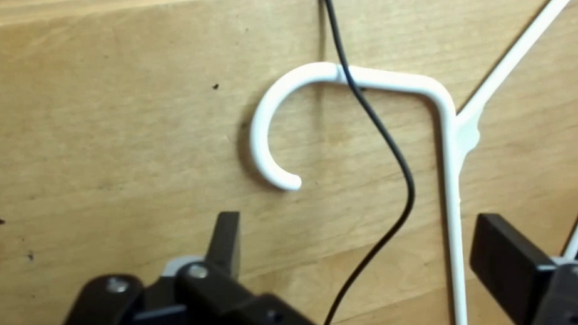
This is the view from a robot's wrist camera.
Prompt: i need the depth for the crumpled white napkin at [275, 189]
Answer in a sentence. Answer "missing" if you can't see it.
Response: missing

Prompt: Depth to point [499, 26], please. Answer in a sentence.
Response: In this image, the depth of point [499, 26] is roughly 23.0 cm.

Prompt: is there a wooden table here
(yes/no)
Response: yes

